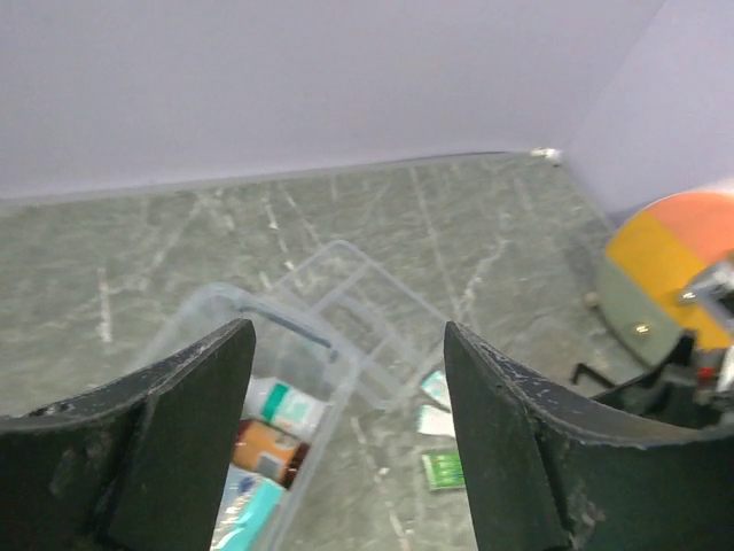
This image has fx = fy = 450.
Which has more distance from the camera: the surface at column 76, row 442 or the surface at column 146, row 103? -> The surface at column 146, row 103 is further away.
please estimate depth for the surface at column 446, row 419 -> Close to 50.9 cm.
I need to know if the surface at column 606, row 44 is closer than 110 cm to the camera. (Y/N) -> Y.
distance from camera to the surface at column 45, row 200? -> Estimated at 57.7 cm.
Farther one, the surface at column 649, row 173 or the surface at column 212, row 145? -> The surface at column 649, row 173, by depth.
